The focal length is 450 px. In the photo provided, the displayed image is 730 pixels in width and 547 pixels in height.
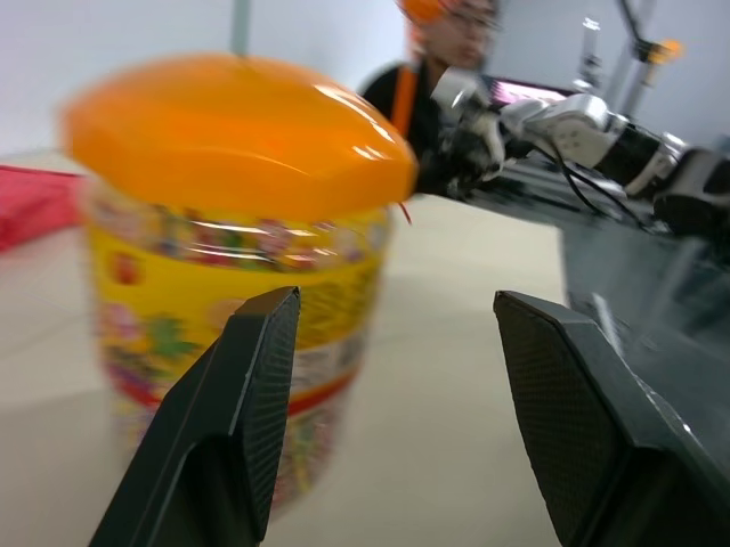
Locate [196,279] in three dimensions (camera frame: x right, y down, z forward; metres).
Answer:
(-0.053, 0.001, 0.141)

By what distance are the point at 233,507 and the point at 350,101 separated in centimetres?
14.3

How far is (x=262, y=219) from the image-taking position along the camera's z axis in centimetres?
13.6

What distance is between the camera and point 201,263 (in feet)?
0.454

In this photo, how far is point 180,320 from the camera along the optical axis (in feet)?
0.485

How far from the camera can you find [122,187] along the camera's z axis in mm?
131

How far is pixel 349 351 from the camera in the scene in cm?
18.2

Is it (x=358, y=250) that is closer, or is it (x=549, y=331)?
(x=549, y=331)

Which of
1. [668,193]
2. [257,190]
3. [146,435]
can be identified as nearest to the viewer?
[146,435]

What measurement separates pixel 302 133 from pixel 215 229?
39mm

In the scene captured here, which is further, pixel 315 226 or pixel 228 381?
pixel 315 226

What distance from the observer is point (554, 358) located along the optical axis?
0.240 ft

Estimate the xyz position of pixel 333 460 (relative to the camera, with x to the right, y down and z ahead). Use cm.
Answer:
(-1.8, 10.6, 25.6)

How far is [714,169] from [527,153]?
162 millimetres

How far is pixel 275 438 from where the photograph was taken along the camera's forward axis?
7.5cm

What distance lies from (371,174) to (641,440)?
0.111 meters

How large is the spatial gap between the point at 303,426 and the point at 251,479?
134 millimetres

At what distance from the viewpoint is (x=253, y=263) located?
0.141 m

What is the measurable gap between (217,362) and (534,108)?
45.1 centimetres

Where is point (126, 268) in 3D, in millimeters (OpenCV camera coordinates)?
(-76, -2, 142)

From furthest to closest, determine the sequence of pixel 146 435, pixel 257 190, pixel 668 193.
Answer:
pixel 668 193
pixel 257 190
pixel 146 435

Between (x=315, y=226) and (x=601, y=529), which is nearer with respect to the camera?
(x=601, y=529)

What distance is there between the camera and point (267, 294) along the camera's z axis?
0.099 meters
